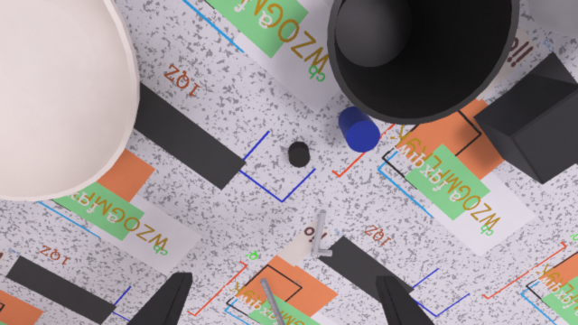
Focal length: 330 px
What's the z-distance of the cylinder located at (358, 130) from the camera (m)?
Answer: 0.202
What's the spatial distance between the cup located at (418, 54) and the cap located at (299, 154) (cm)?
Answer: 9.8
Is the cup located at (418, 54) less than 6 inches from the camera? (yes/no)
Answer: no
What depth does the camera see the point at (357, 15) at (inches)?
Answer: 8.0
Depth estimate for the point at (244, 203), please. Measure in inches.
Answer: 10.4
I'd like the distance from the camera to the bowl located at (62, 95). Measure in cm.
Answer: 22.2
